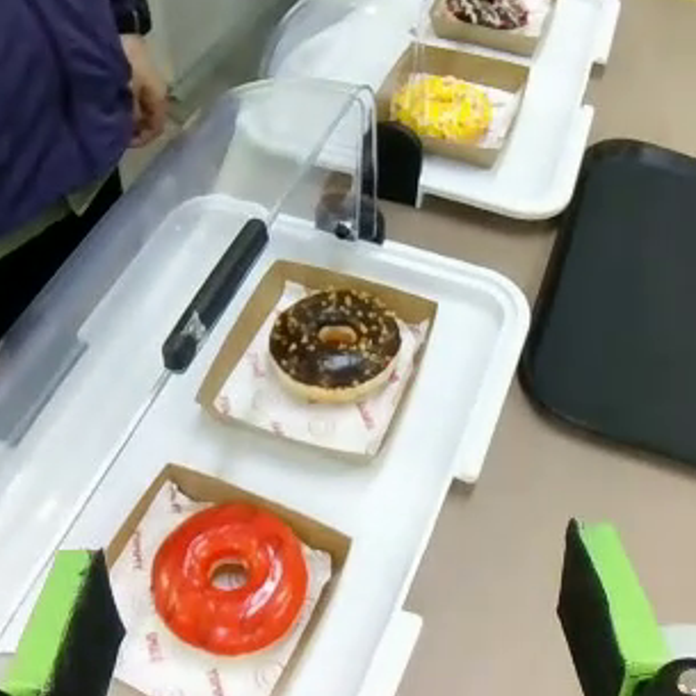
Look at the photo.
<question>Given the location of the red donut at pixel <240, 619>, what camera-frame translation (left/right, up/down, forward/back) would bring the white paper at pixel <220, 692> to it? I need it in inches.</question>
<answer>right by 0.5, up by 1.9 and back by 0.2</answer>
<question>How must the white paper at pixel <220, 692> translate in the camera frame (left/right, up/down, forward/back) to arrive where the black tray at pixel <688, 318> is? I need it in inches.</question>
<answer>right by 14.4, up by 8.4 and forward by 6.7</answer>
<question>The red donut at pixel <240, 619> needs to end up where the chocolate donut at pixel <336, 341> is; how far left/right, up/down and forward/back should it go by the camera's axes? I need it in inches.</question>
<answer>right by 2.5, up by 5.9 and forward by 5.6</answer>
<question>Is the red donut at pixel <240, 619> narrow enough relative to a 7 inches gripper opening?</question>
<answer>yes</answer>
